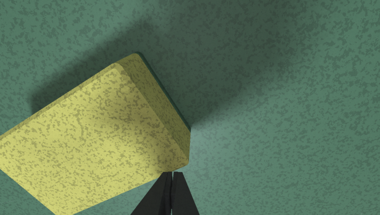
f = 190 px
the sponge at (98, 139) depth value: 10.1 centimetres
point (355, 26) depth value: 10.9 centimetres
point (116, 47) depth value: 11.9 centimetres
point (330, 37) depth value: 11.2 centimetres
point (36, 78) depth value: 12.9 centimetres
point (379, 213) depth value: 16.9 centimetres
